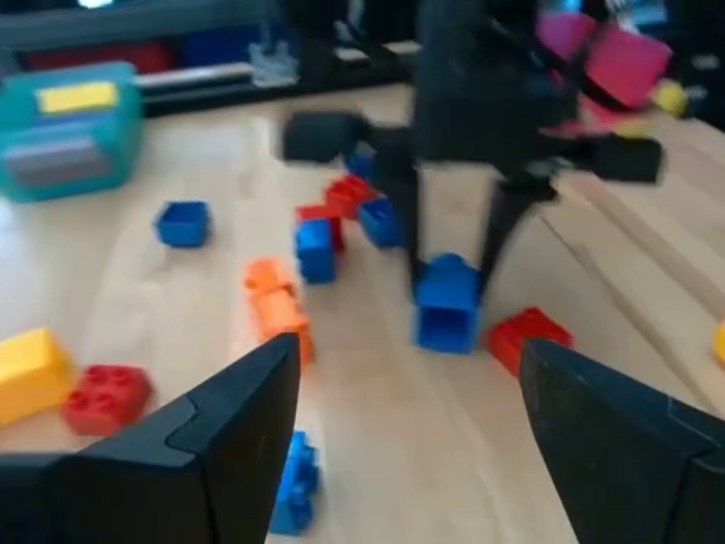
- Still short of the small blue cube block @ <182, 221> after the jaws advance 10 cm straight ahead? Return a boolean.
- true
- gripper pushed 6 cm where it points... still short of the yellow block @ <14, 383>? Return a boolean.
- true
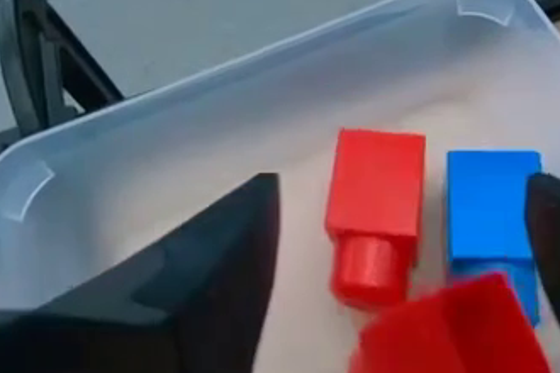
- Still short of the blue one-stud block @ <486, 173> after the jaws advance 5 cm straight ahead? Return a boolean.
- true
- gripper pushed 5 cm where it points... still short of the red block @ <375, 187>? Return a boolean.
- true
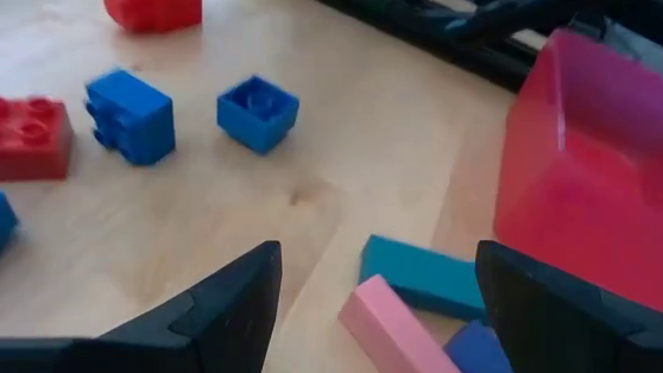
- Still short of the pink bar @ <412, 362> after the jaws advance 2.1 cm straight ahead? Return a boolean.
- false
